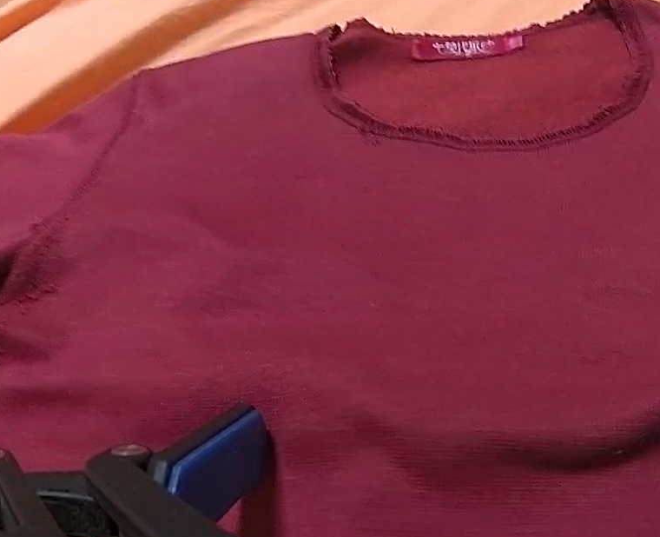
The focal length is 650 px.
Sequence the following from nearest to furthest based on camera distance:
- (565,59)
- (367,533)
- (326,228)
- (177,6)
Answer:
1. (367,533)
2. (326,228)
3. (565,59)
4. (177,6)

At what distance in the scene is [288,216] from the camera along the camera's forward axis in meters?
0.229

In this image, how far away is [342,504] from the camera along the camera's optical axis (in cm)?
14.7

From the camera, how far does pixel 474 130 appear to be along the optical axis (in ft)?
0.832

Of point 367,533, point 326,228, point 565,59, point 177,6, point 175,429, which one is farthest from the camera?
point 177,6

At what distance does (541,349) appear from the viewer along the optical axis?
0.526ft

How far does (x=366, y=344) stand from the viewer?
0.580ft

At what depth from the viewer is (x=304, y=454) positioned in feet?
0.517

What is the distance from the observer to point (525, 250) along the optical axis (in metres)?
0.193

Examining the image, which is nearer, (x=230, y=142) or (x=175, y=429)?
(x=175, y=429)

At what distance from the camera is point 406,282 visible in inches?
7.57

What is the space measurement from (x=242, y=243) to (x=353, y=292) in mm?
50

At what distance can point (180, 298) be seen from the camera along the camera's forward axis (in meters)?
0.212

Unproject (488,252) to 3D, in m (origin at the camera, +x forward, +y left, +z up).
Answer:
(0.196, -0.049, 0.005)

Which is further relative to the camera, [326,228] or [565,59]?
[565,59]

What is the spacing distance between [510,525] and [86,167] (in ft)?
0.777

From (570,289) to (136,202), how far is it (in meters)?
0.172

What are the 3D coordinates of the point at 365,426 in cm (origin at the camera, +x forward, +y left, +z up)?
(15.7, -0.8, -3.9)

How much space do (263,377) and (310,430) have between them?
0.024m

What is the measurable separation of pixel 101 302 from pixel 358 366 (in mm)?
104

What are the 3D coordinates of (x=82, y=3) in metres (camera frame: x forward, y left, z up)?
(0.544, 0.246, 0.242)

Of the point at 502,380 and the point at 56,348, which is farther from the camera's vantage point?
the point at 56,348

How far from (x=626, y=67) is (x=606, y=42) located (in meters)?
0.030
